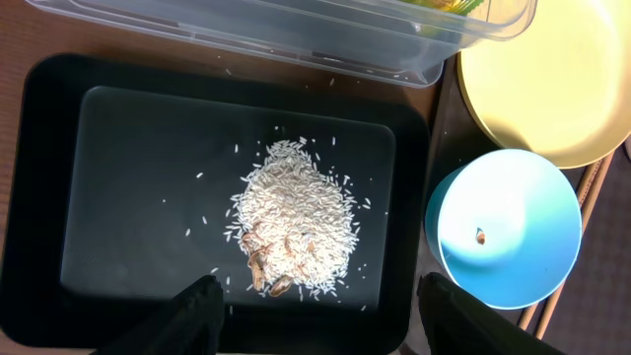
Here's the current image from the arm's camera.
1. On which side, left or right, of the fingers is the rice near (294, 207)?
Confirmed: left.
2. whats the distance gripper tips -> the light blue bowl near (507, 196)
(Unit: centimeters) Round it.
About 25cm.
3. How much should the hand move in the plane perpendicular to the gripper's axis to point right at the black tub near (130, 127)? (Unit: centimeters) Round it.
14cm to the left and 0cm up, roughly.
4. Work out how far the black tub is from the camera's viewpoint. (Unit: centimeters) Round it.
Estimated at 24cm.
5. How far is the rice near (294, 207) in front of your fingers, counting only the gripper's forward direction? (Unit: centimeters) Round it.
Roughly 14cm.
